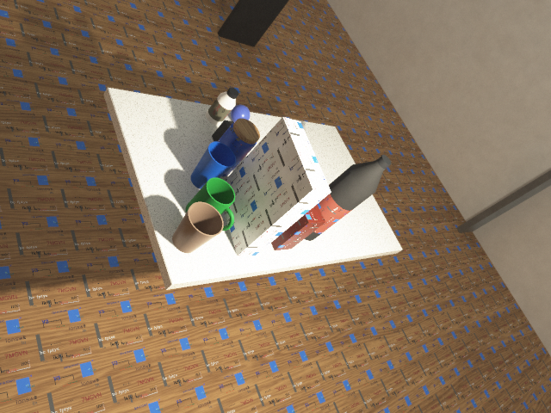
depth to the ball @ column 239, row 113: 130.7 cm
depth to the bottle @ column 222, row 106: 123.6 cm
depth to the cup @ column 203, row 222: 98.6 cm
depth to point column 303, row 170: 91.6 cm
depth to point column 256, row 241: 102.3 cm
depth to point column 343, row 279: 226.7 cm
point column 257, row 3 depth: 272.9 cm
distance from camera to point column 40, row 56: 187.7 cm
